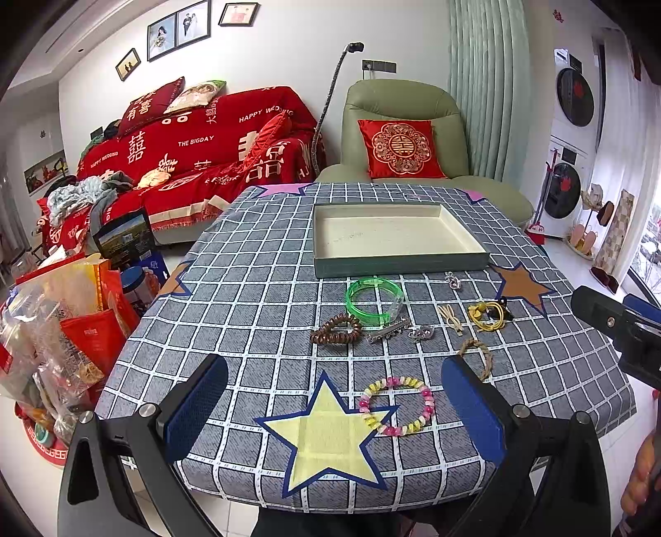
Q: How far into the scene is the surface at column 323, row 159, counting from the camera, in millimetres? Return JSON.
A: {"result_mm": 1629}
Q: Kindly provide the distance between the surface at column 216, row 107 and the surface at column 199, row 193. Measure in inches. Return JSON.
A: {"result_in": 32.7}
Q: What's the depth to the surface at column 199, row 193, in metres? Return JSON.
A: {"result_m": 1.107}
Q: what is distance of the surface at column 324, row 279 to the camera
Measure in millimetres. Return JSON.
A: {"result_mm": 367}
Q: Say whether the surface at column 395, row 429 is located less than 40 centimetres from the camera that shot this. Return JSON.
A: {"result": true}
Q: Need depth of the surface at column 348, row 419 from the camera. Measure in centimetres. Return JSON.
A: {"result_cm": 20.9}
